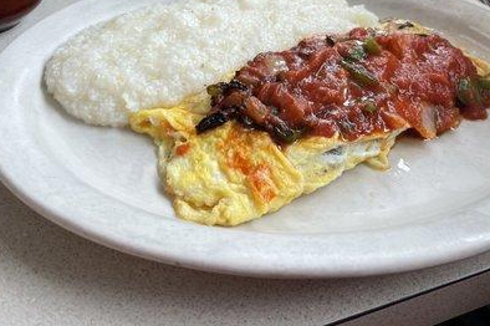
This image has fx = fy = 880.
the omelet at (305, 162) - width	7.8 cm
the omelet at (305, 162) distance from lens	48.9 cm
